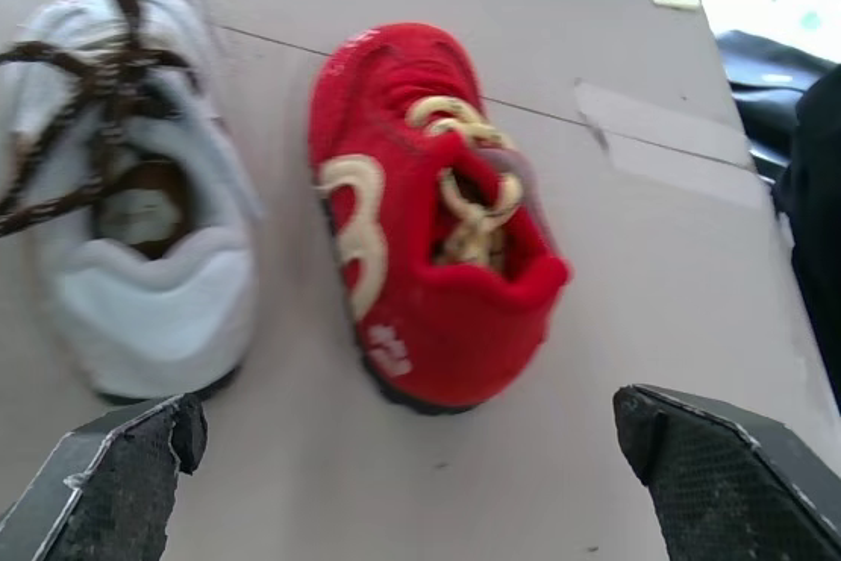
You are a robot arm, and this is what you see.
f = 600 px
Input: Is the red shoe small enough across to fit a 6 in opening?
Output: yes
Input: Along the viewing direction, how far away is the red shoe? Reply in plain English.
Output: Maybe 6.8 in.
